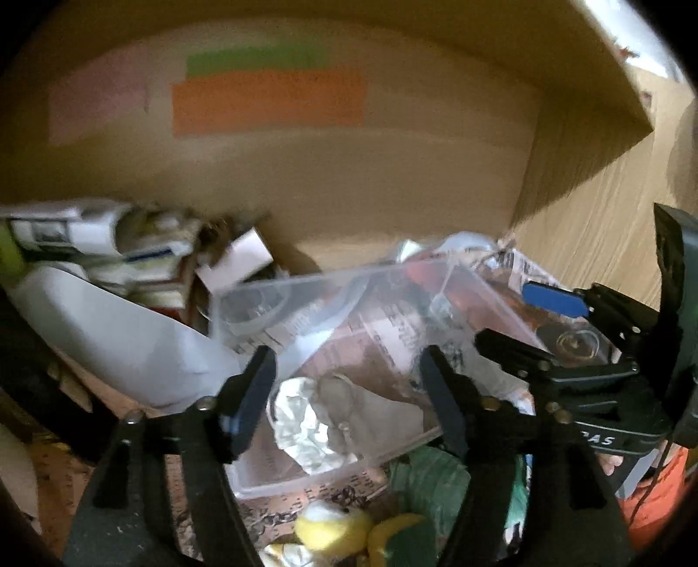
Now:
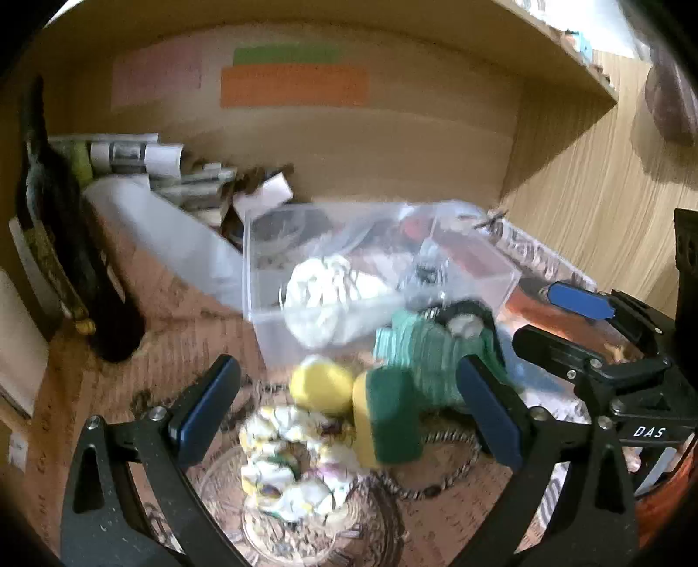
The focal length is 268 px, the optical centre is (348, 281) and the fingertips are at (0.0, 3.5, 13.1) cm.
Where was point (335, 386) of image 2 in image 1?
[349, 539]
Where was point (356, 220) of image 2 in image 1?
[351, 282]
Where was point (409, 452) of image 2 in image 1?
out of view
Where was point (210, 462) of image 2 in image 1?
out of view
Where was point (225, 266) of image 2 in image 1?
[197, 357]
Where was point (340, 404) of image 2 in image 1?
[355, 551]
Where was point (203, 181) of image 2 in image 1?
[152, 256]
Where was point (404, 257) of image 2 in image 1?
[412, 319]
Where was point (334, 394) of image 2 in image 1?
[348, 545]
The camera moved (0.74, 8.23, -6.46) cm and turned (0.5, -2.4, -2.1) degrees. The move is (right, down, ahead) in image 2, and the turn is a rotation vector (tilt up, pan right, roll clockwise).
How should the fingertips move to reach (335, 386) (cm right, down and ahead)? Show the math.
Match in image 1: (349, 539)
Lens distortion: too large to triangulate
Estimated depth ≈ 16.3 cm
Right of the camera ≈ -0.8 cm
Down from the camera ≈ 6.8 cm
Offset = (right, down, depth) - fingertips = (-0.8, 6.8, 16.3) - (0.0, 3.5, 13.1) = (-0.8, 3.3, 3.2) cm
Between the fingers? no
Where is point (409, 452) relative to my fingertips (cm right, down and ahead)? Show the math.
Match in image 1: out of view, so can't triangulate
Estimated depth ≈ 12.4 cm
Right of the camera ≈ 3.4 cm
Down from the camera ≈ 9.6 cm
Offset = (right, down, depth) - fingertips = (3.4, 9.6, 12.4) - (0.0, 3.5, 13.1) = (3.4, 6.1, -0.7) cm
Between the fingers? no
